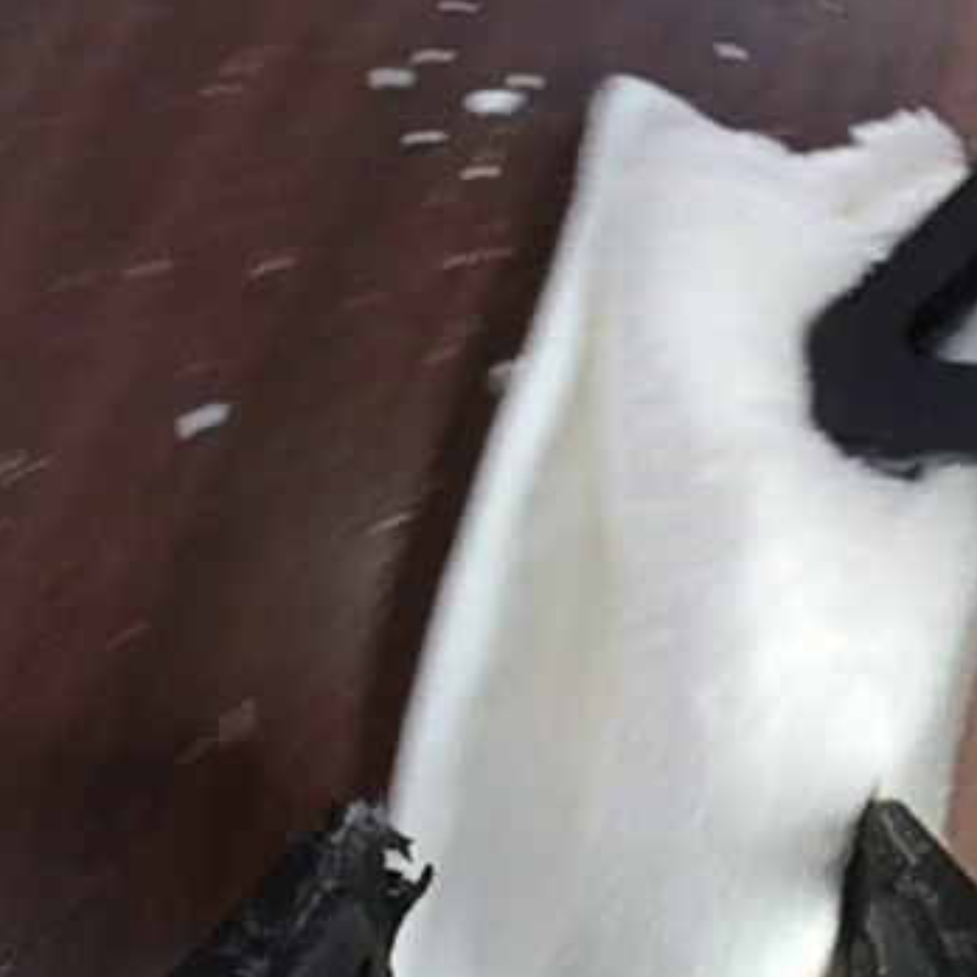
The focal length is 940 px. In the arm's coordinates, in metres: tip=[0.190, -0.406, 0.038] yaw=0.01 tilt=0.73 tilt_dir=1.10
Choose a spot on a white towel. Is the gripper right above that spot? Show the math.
White towel: pixel (706, 633)
Spot straight below the gripper: (604, 848)
Error right in the image ≈ 0.010 m
Error up in the image ≈ 0.025 m
Image right, in the arm's axes = (cos(yaw), sin(yaw)) = (cos(0.01), sin(0.01)) = (1.000, 0.010)
Image up, in the arm's axes = (-sin(yaw), cos(yaw)) = (-0.010, 1.000)
Move = error right × image right + error up × image up = 0.010 × (1.000, 0.010) + 0.025 × (-0.010, 1.000) = (0.010, 0.025) m
Goal = tip + move = (0.190, -0.406) + (0.010, 0.025) = (0.200, -0.381) m
Length of the move = √(0.010² + 0.025²) = 0.027 m
Lined up (within 0.02 m)? 0.027 ≥ 0.02, so no
